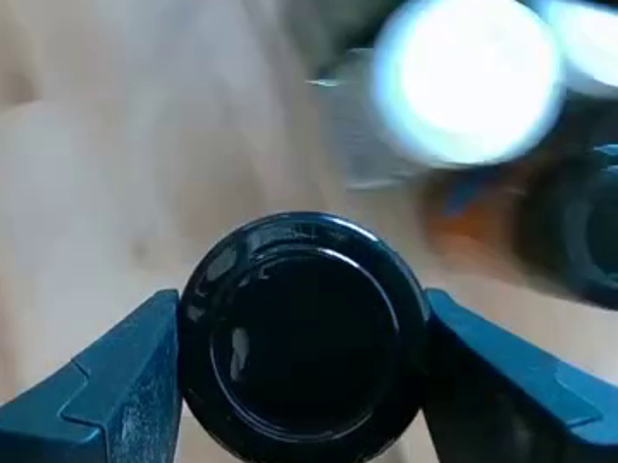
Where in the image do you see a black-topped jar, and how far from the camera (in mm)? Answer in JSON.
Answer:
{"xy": [300, 336], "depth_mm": 95}

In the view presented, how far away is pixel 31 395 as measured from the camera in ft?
0.206

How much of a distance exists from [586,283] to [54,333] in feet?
0.797

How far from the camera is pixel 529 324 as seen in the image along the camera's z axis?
265 millimetres

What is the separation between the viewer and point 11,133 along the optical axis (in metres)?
0.273

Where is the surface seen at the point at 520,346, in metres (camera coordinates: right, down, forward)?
(0.030, 0.016, 0.084)

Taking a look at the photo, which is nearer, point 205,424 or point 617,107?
point 205,424

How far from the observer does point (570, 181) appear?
0.159m

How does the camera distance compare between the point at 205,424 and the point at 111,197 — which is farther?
the point at 111,197

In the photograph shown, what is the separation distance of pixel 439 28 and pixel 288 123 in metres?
0.153

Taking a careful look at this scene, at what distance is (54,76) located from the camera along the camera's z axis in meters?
0.275

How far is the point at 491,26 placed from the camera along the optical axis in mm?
146

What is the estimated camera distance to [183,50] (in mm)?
283

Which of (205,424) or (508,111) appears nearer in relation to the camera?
(205,424)

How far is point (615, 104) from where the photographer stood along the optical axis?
16.2cm

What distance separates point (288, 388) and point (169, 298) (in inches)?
1.04

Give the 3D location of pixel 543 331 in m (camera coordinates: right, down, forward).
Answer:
(0.104, 0.045, 0.266)

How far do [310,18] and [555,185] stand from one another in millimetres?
104
